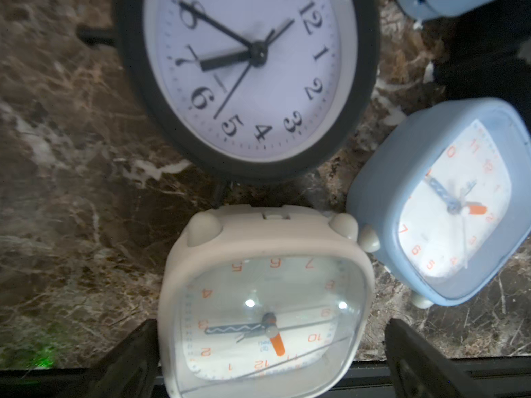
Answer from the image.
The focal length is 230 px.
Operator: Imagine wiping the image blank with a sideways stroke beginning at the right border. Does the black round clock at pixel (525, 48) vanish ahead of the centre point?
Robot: yes
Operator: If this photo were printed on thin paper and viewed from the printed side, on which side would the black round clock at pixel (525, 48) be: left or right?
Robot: right
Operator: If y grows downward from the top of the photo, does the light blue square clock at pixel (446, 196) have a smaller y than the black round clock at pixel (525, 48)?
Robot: no
